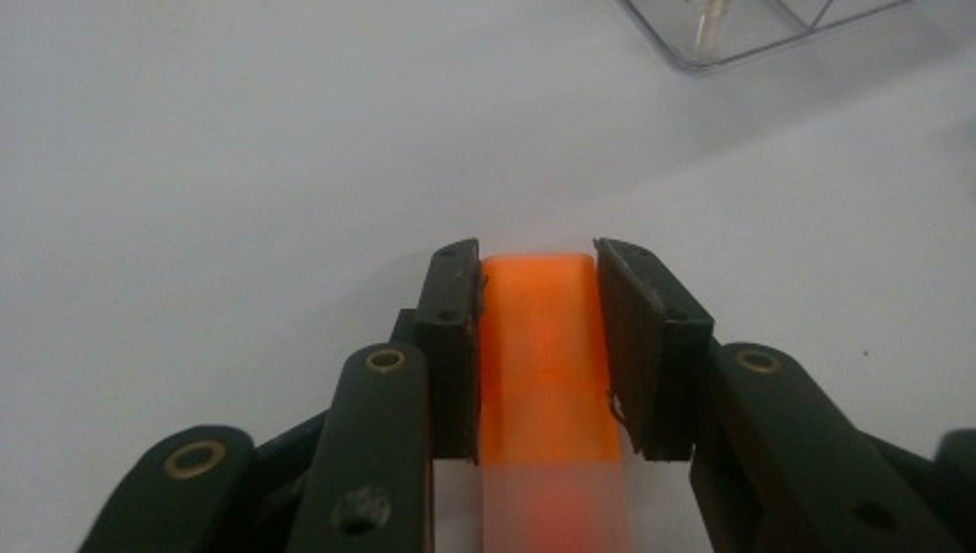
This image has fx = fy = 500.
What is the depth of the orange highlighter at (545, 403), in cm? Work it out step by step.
Physical span: about 1.9 cm
Edge pixels: (482, 406), (607, 402)
Span in the image = sqrt((607 - 482)^2 + (406 - 402)^2) = 125 px
Distance from the camera = focal length * physical span / span in the image = 500 * 1.9 / 125 = 7.6 cm
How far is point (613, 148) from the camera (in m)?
0.132
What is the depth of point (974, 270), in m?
0.116
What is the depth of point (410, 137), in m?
0.134
